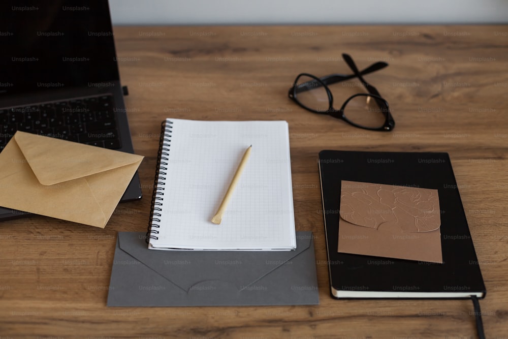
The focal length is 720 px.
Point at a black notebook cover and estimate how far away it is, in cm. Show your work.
Position in the image: (395, 269)
Endpoints: (336, 150), (453, 297)
Size in the image = √((453 - 336)² + (297 - 150)²) = 188 px
Real size ≈ 19.9 cm
Distance = focal length · real size / size in the image = 720 · 19.9 / 188 = 76.2 cm
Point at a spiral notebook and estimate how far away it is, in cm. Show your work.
Position in the image: (210, 181)
Endpoints: (154, 193), (291, 181)
Size in the image = √((291 - 154)² + (193 - 181)²) = 138 px
Real size ≈ 15.6 cm
Distance = focal length · real size / size in the image = 720 · 15.6 / 138 = 81.4 cm
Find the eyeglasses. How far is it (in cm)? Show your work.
Position in the image: (352, 106)
Endpoints: (293, 84), (389, 112)
Size in the image = √((389 - 293)² + (112 - 84)²) = 100 px
Real size ≈ 13.1 cm
Distance = focal length · real size / size in the image = 720 · 13.1 / 100 = 94.3 cm
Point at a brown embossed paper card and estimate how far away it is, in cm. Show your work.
Position in the image: (390, 221)
Endpoints: (339, 211), (440, 232)
Size in the image = √((440 - 339)² + (232 - 211)²) = 103 px
Real size ≈ 11.1 cm
Distance = focal length · real size / size in the image = 720 · 11.1 / 103 = 77.6 cm
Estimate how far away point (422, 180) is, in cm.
82.0
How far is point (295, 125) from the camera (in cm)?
90.4
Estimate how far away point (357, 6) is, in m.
1.055
